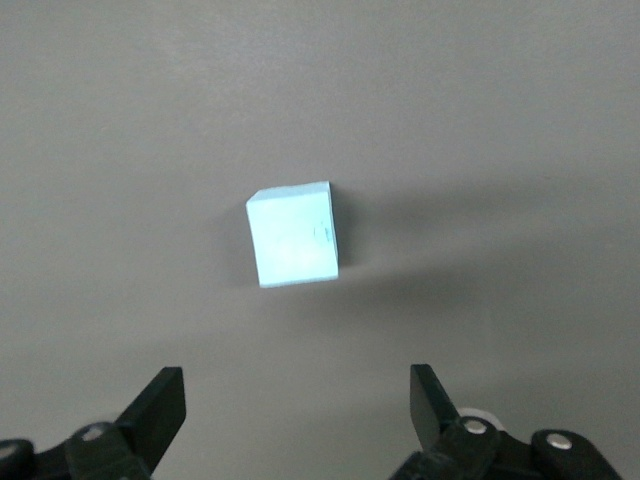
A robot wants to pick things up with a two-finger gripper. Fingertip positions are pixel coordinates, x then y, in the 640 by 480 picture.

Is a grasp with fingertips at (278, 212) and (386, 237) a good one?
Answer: No

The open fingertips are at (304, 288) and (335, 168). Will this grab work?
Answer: Yes

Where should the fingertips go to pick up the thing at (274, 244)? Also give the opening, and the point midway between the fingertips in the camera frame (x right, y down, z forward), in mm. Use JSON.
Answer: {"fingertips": [[246, 236], [351, 223]], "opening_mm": 74, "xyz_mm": [-17, -10, 271]}

